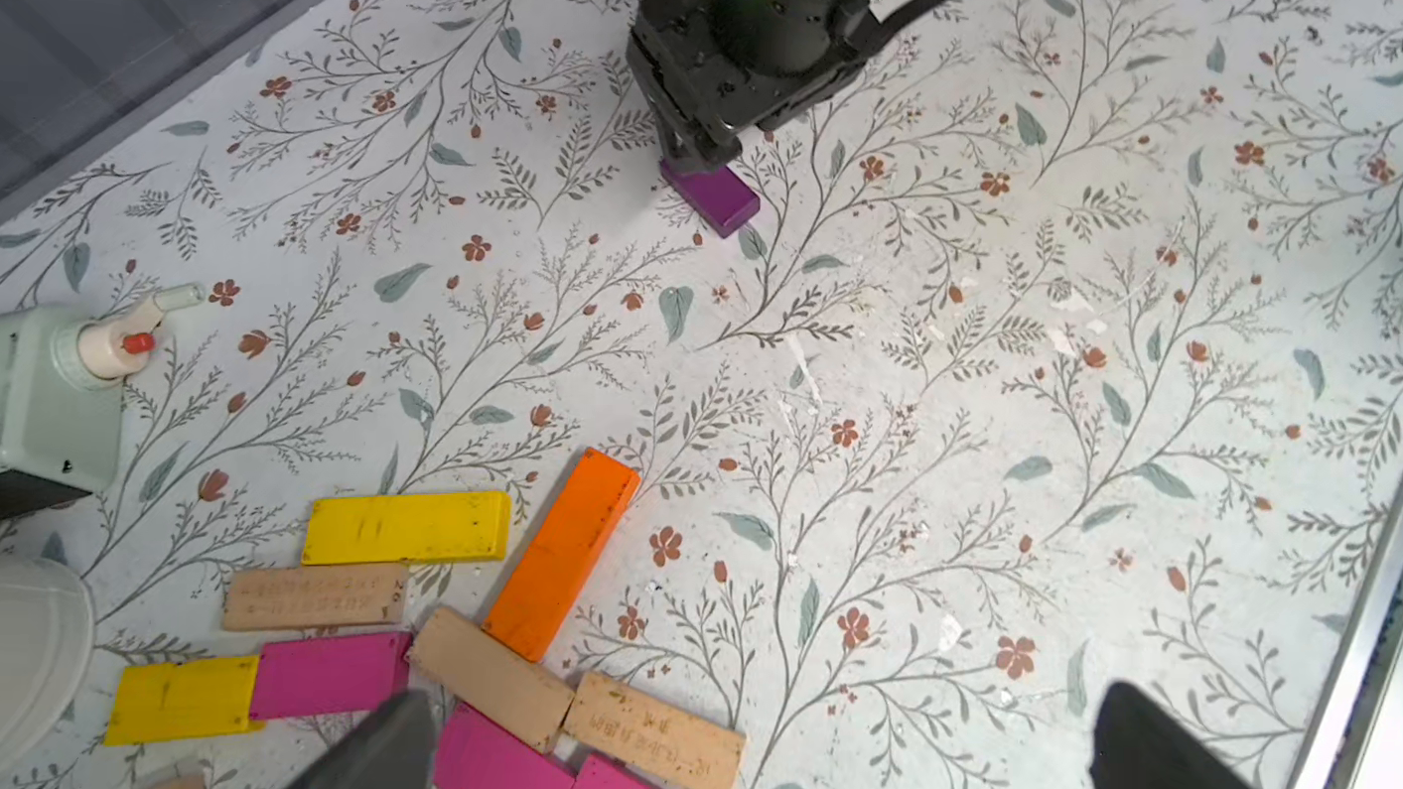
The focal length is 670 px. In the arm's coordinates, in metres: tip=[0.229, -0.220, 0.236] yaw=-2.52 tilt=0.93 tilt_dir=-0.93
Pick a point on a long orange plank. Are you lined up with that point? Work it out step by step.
Long orange plank: at (564, 551)
Going straight down, the gripper lands at: (771, 703)
Error right in the image ~ -0.095 m
Error up in the image ~ 0.060 m
Image right, in the arm's axes = (cos(yaw), sin(yaw)) = (cos(-2.52), sin(-2.52)) = (-0.813, -0.582)
Image up, in the arm's axes = (-sin(yaw), cos(yaw)) = (0.582, -0.813)
Move = error right * image right + error up * image up = -0.095 * (-0.813, -0.582) + 0.060 * (0.582, -0.813) = (0.112, 0.007) m
Goal = tip + move = (0.229, -0.220) + (0.112, 0.007) = (0.341, -0.213) m
Length of the move = sqrt(0.112**2 + 0.007**2) = 0.112 m
Lined up (within 0.02 m)? 0.112 >= 0.02, so no
